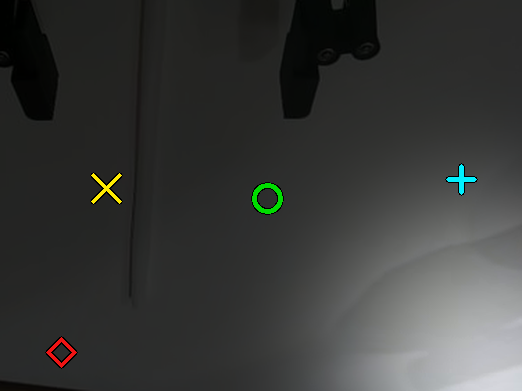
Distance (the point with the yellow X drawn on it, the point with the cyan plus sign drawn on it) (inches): 6.1
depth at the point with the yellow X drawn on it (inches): 9.3
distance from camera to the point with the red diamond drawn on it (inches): 12.6
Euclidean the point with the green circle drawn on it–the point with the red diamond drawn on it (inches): 6.8
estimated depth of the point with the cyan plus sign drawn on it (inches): 9.7
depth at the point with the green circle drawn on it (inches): 9.7
